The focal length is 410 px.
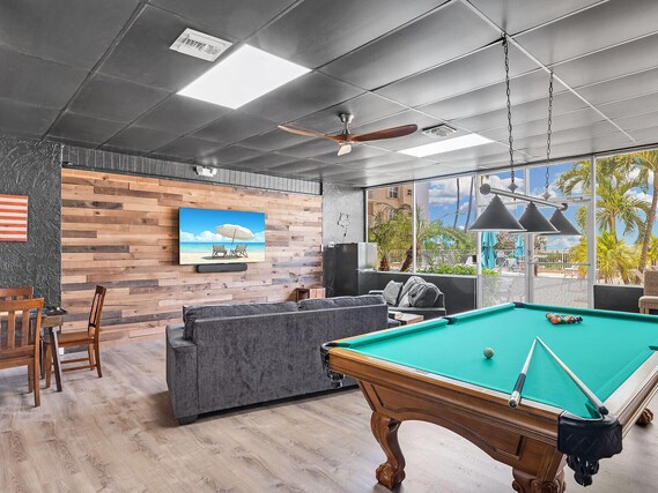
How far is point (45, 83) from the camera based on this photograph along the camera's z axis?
11.4 feet

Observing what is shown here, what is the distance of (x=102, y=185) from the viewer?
587 cm

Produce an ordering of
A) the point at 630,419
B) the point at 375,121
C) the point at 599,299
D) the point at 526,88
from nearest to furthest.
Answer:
1. the point at 630,419
2. the point at 526,88
3. the point at 375,121
4. the point at 599,299

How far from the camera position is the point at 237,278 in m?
7.22

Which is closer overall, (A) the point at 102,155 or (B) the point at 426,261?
(A) the point at 102,155

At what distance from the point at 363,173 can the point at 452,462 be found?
5572mm

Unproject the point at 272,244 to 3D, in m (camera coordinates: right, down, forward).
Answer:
(-1.05, -0.04, 7.71)

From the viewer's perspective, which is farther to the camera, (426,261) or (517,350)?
(426,261)

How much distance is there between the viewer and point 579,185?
8.63m

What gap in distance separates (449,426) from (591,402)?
68 cm

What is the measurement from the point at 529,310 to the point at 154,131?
14.6 ft

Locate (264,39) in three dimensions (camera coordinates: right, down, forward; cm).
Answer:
(-43, -137, 274)

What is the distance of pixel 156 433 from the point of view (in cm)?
309

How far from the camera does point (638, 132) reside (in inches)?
186

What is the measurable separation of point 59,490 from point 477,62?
382cm

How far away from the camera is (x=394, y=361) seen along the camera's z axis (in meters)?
2.02

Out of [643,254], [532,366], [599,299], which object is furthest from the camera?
[643,254]

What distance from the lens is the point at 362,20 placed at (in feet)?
8.07

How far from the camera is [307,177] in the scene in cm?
791

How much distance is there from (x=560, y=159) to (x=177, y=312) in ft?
20.8

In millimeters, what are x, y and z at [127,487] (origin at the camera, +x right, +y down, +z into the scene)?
(-1137, 1368, 2375)

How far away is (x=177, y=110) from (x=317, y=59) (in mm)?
1828

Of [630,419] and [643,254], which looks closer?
[630,419]
